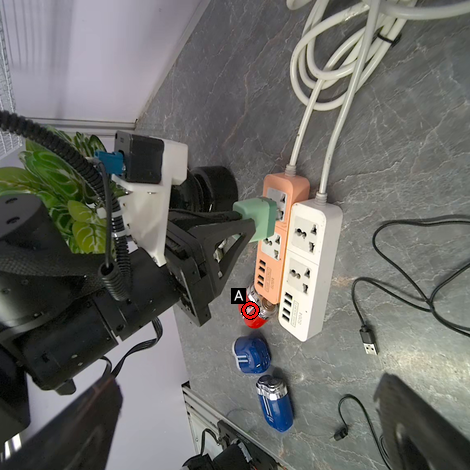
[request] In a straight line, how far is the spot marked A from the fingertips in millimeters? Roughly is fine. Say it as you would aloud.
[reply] Three hundred twenty-one millimetres
